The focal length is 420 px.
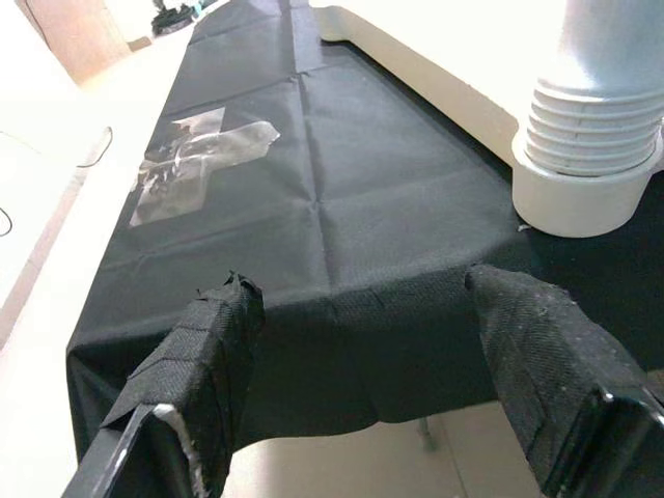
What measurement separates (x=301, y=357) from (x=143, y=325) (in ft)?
0.29

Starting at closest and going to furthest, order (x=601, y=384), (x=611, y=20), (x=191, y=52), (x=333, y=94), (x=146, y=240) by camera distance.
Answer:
1. (x=601, y=384)
2. (x=611, y=20)
3. (x=146, y=240)
4. (x=333, y=94)
5. (x=191, y=52)

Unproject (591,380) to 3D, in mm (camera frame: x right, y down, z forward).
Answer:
(37, 19, 62)

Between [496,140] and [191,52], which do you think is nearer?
[496,140]

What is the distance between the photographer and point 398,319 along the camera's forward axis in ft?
0.71

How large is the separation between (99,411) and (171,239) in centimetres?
11.0

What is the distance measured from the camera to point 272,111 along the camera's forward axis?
371 mm

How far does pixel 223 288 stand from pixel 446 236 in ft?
0.51

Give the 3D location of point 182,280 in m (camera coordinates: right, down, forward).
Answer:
(-0.092, 0.017, 0.248)

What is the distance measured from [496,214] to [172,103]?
0.36 m

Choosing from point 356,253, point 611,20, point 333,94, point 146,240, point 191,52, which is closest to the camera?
point 611,20

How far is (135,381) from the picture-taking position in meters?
0.07

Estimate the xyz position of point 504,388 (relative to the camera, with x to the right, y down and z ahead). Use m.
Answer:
(0.034, 0.028, 0.088)

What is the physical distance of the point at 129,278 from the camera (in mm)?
261

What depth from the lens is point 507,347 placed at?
0.09 metres

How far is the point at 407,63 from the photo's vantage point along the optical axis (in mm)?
325

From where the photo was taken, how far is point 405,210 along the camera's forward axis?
9.64 inches

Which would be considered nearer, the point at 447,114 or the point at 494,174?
the point at 494,174

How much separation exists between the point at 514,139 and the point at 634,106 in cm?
6.1

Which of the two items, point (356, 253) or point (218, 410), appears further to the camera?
point (356, 253)

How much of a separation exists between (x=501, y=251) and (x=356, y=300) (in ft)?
0.25

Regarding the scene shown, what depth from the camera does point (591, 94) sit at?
15.1cm

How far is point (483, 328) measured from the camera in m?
0.10
